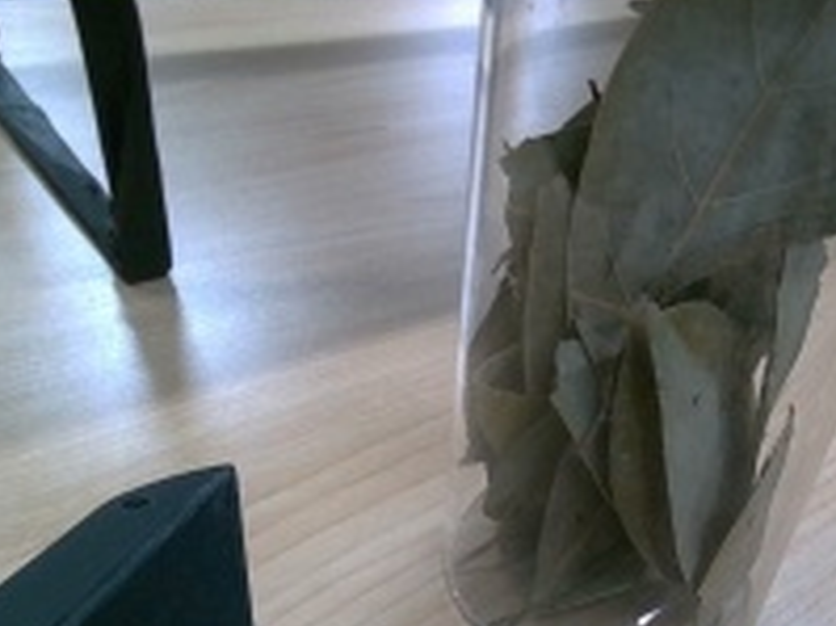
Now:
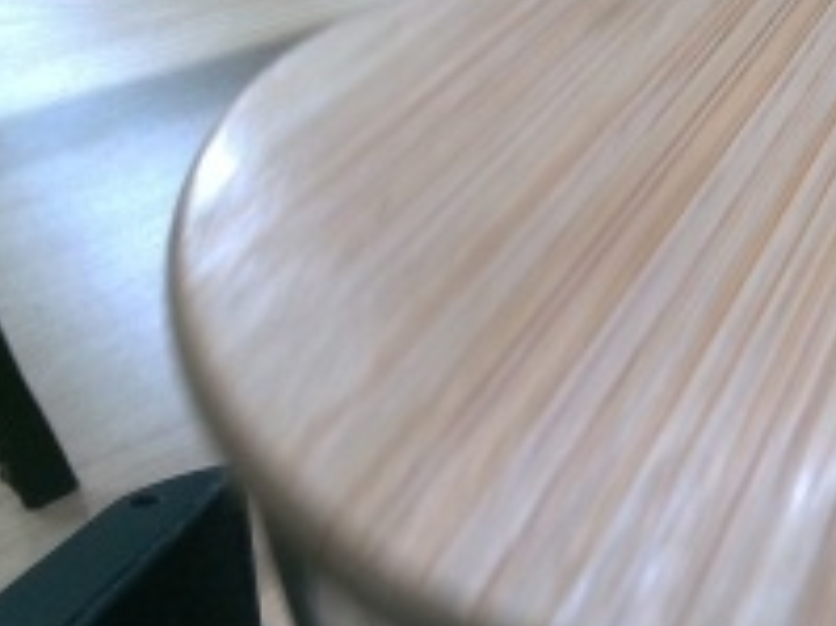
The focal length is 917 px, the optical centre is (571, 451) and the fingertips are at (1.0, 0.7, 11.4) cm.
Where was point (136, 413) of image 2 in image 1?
[229, 236]
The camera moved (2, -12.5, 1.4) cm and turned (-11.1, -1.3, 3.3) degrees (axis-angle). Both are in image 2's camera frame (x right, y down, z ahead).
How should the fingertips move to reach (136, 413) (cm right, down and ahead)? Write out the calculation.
In image 1: (229, 236)
Lens distortion: small
Without the rotation = (229, 236) rotated by (11.1, 1.3, -3.3) degrees = (213, 61)
Disparity in y = 61 - 413 = -352 px
Pixels from centre = 61 - 451 = -390 px
Depth = (focal length * move down - pixels from centre * move ahead) / disparity = (917 * (-12.5) - (-390) * 1.4) / (-352) = (-11462.5 - (-546)) / (-352) = -10916.5 / (-352) = 31.0 cm
Right of the camera = (x - centre x) * depth / focal length = (136 - 571) * 31.0 / 917 = -14.7 cm
Down from the camera = (y - centre y) * depth / focal length = (413 - 451) * 31.0 / 917 = -1.3 cm
Offset = (right, down, depth) - fingertips = (-14.7, -1.3, 31.0) - (1.0, 0.7, 11.4) = (-15.7, -2.0, 19.6) cm
Would closing now pinch that exact spot? no
